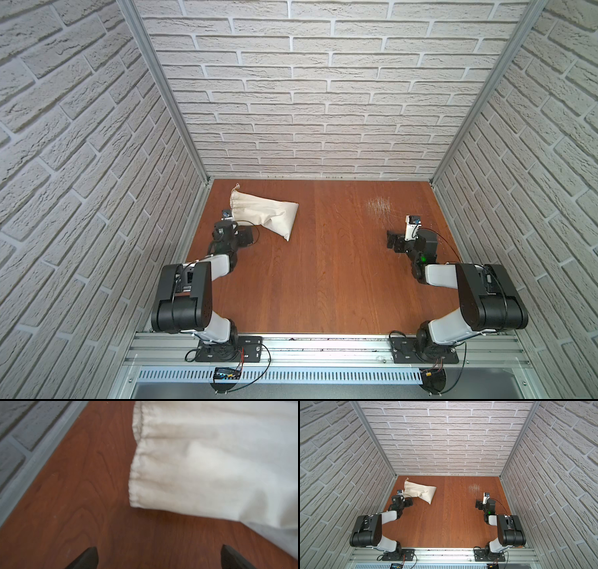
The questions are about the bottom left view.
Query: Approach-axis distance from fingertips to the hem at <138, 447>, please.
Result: 9.3 centimetres
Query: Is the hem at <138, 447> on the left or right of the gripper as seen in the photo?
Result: left
